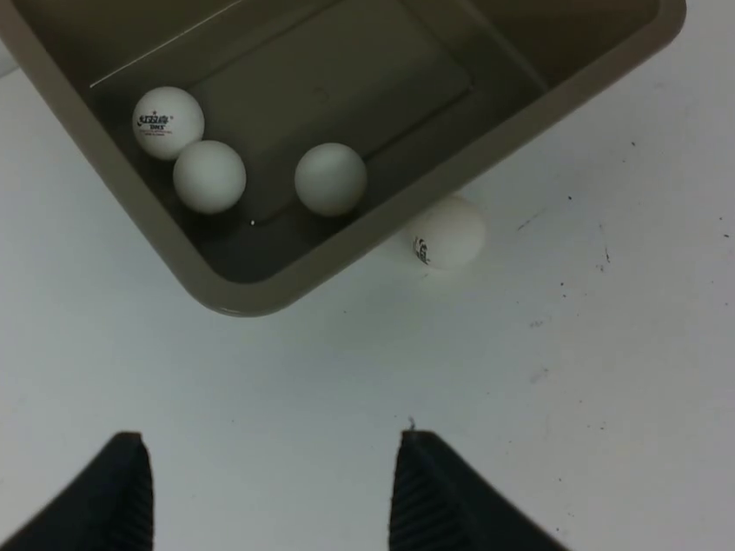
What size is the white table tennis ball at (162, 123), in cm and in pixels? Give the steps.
True span: about 3.9 cm
Edges: (138, 142), (195, 100)
Span in pixels = sqrt((195 - 138)^2 + (142 - 100)^2) = 71 px
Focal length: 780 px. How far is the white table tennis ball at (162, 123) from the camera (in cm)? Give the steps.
Depth = focal length * true span / span in pixels = 780 * 3.9 / 71 = 42.8 cm
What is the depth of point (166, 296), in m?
0.426
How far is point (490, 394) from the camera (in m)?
0.421
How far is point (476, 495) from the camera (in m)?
0.095
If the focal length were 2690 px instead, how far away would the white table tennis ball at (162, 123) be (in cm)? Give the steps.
Depth = focal length * true span / span in pixels = 2690 * 3.9 / 71 = 147.8 cm
